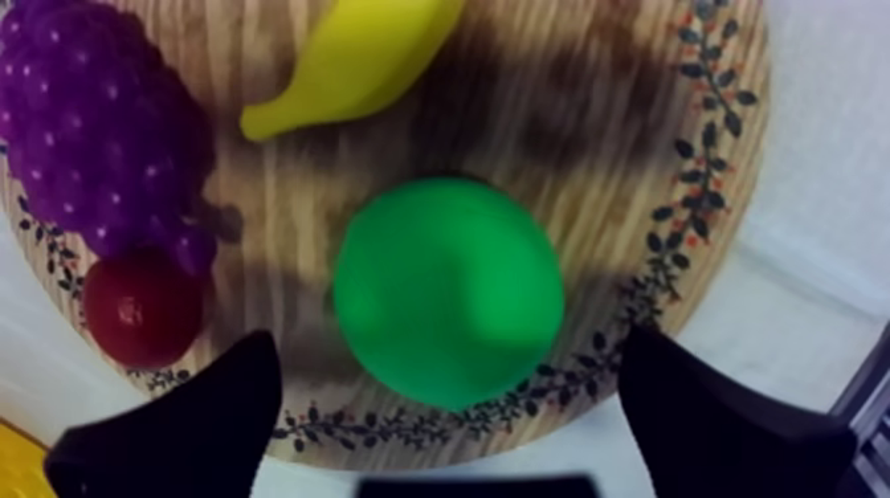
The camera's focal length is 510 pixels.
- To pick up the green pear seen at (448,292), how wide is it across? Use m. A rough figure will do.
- Approximately 0.07 m.
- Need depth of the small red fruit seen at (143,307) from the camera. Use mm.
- Approximately 157 mm.
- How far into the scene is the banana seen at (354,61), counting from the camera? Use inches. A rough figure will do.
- Approximately 6 in.
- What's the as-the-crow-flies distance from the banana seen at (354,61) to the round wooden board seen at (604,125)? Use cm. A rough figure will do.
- Approximately 9 cm.
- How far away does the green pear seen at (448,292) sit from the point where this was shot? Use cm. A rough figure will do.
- Approximately 14 cm.
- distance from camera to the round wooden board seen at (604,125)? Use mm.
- Approximately 169 mm.
